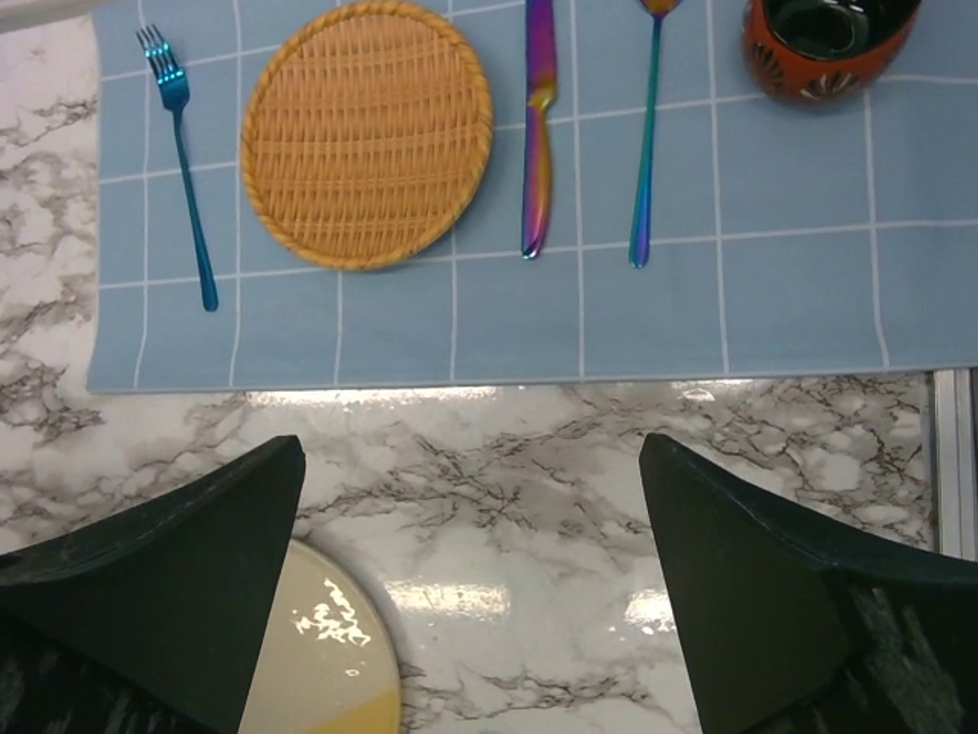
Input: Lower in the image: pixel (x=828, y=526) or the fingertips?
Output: pixel (x=828, y=526)
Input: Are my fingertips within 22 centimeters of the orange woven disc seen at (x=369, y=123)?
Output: no
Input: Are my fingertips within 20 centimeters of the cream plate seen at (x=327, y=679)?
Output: no
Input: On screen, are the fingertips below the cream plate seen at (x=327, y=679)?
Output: no
